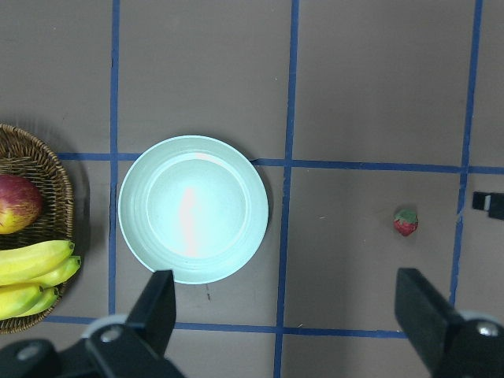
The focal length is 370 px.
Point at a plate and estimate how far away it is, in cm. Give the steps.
Position in the image: (193, 209)
Edges: (124, 179), (261, 238)
Apparent span = sqrt((261 - 124)^2 + (238 - 179)^2) = 149 px
Real span ≈ 19.8 cm
Distance from the camera = focal length * real span / apparent span = 370 * 19.8 / 149 = 49.2 cm
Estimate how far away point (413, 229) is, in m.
0.498
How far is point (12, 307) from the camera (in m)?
0.430
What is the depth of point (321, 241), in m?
0.513
